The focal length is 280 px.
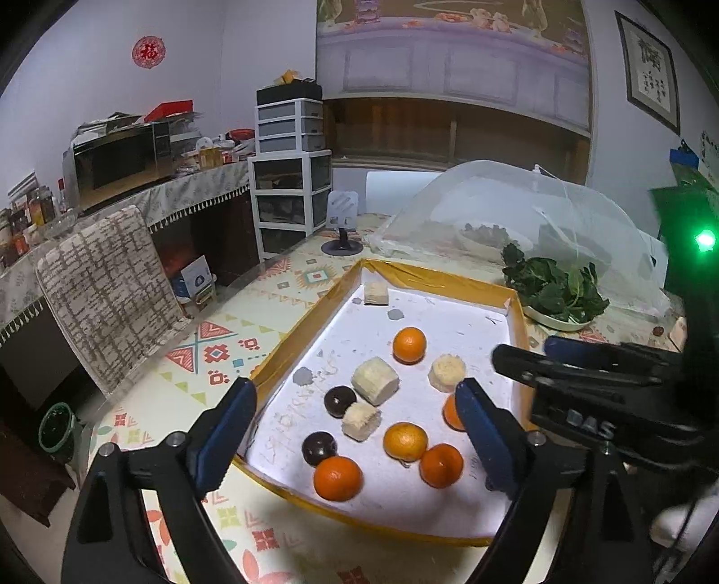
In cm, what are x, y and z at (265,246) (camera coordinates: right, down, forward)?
(-56.1, -35.7, 161.2)

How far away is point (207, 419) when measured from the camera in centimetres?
8.0

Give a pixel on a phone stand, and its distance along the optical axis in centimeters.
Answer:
[344, 224], 48.9 centimeters

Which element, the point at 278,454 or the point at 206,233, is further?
the point at 206,233

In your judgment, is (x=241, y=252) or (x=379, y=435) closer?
(x=379, y=435)

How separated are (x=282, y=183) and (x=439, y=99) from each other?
0.956m

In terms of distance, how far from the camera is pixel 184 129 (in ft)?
3.716

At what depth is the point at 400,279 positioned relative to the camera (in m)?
0.391

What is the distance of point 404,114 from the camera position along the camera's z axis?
129.7 centimetres

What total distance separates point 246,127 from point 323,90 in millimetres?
610

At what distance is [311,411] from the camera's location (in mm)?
230

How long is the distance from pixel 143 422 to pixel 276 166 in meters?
1.438

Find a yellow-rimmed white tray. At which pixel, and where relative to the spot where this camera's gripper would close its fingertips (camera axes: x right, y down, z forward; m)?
(288, 355), offset (-0.066, 0.015, 0.130)

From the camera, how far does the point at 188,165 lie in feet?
3.578

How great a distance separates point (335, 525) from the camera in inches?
5.82

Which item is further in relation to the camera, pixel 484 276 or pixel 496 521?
pixel 484 276

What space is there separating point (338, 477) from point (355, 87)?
64.52 inches

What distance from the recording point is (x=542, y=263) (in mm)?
342

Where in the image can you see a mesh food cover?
(517,224)

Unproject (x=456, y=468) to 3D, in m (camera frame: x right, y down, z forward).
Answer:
(0.071, 0.116, 0.162)

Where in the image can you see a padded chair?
[103, 287]
